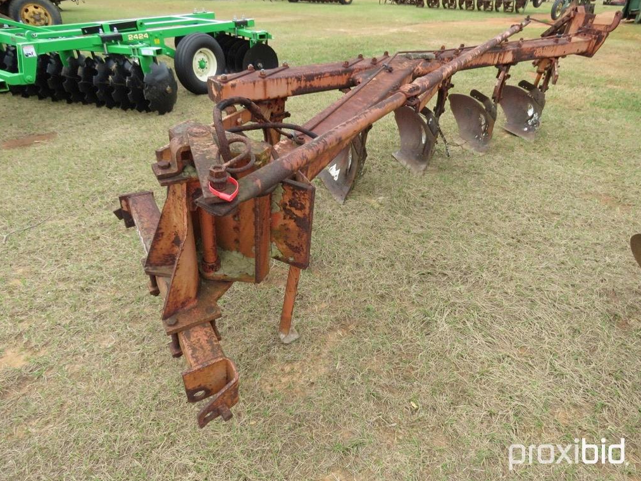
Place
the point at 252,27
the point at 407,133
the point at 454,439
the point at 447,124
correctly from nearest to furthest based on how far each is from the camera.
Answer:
1. the point at 454,439
2. the point at 407,133
3. the point at 447,124
4. the point at 252,27

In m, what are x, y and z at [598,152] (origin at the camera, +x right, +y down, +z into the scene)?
(3.13, -0.99, 4.65)

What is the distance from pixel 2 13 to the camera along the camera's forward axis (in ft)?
31.1

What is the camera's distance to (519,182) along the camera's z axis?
399cm

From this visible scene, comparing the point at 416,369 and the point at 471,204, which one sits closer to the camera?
the point at 416,369

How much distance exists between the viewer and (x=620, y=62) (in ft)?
29.2

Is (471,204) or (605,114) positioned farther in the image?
(605,114)

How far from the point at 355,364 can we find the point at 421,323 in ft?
1.69

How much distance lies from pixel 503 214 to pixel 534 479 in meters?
2.24

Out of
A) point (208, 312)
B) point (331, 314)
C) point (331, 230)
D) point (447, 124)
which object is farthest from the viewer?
point (447, 124)

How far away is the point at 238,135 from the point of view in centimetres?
156

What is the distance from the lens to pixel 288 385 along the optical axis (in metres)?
2.05

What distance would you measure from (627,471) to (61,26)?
8.33 meters

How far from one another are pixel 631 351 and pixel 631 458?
69 centimetres

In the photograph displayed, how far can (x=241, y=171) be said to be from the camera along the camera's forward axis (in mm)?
1364

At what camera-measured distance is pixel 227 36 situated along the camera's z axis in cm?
731

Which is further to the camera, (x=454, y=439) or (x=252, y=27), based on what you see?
(x=252, y=27)

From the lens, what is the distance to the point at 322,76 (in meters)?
2.98

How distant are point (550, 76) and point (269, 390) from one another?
4775 millimetres

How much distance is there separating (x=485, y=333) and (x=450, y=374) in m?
0.41

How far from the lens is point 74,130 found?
5.05 metres

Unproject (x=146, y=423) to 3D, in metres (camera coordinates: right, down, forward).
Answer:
(-0.78, 0.82, 1.85)

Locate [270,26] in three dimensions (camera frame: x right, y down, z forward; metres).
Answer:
(-1.54, -6.58, 12.71)
